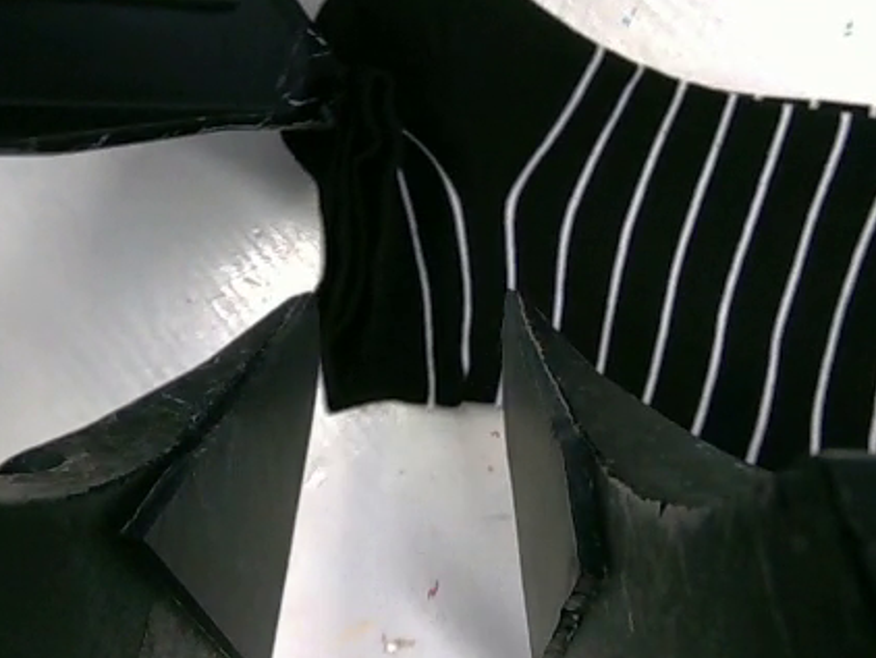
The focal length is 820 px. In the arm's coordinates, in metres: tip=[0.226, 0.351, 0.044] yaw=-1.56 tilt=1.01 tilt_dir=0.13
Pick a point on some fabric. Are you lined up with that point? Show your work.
Fabric: at (804, 275)
Spot straight below the gripper: (441, 319)
Error right in the picture ≈ 0.075 m
Error up in the picture ≈ 0.009 m
Picture right, in the arm's axes = (cos(yaw), sin(yaw)) = (cos(-1.56), sin(-1.56)) = (0.011, -1.000)
Picture up, in the arm's axes = (-sin(yaw), cos(yaw)) = (1.000, 0.011)
Move = error right · picture right + error up · picture up = 0.075 · (0.011, -1.000) + 0.009 · (1.000, 0.011) = (0.010, -0.075) m
Target = tip + move = (0.226, 0.351) + (0.010, -0.075) = (0.236, 0.276) m
Length of the move = √(0.010² + (-0.075)²) = 0.076 m
Lined up (within 0.02 m)? 0.076 ≥ 0.02, so no
